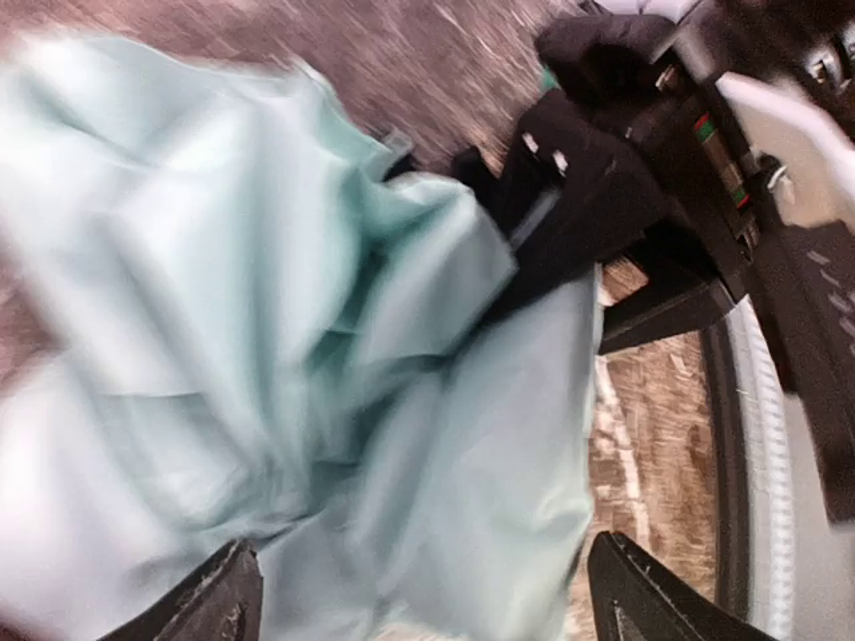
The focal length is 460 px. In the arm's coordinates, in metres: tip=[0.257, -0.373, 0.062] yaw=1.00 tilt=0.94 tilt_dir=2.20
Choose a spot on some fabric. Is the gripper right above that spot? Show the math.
Fabric: pixel (274, 374)
Spot straight below the gripper: (427, 565)
Error right in the picture ≈ -0.033 m
Error up in the picture ≈ 0.048 m
Picture right, in the arm's axes = (cos(yaw), sin(yaw)) = (cos(1.00), sin(1.00)) = (0.540, 0.841)
Picture up, in the arm's axes = (-sin(yaw), cos(yaw)) = (-0.841, 0.540)
Move = error right × picture right + error up × picture up = -0.033 × (0.540, 0.841) + 0.048 × (-0.841, 0.540) = (-0.058, -0.002) m
Goal = tip + move = (0.257, -0.373) + (-0.058, -0.002) = (0.199, -0.375) m
Distance to move = √((-0.058)² + (-0.002)²) = 0.058 m
Lined up (within 0.02 m)? 0.058 ≥ 0.02, so no
